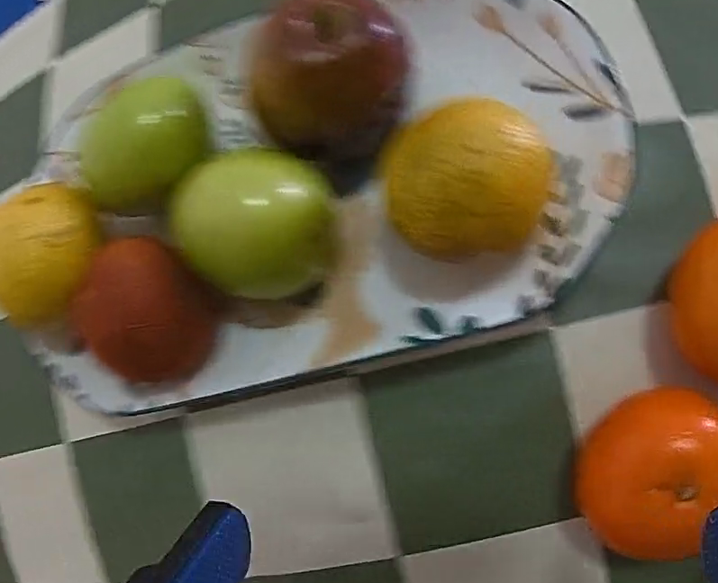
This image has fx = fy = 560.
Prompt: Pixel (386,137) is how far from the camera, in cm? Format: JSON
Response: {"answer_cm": 21.1}

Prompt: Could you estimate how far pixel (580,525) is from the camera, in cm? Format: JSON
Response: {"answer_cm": 18.7}

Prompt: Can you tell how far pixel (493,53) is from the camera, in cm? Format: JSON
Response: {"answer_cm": 21.0}

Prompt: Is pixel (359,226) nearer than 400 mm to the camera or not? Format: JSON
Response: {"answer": true}

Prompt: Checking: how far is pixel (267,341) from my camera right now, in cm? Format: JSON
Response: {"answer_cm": 21.1}

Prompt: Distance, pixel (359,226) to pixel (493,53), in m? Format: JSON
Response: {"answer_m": 0.091}

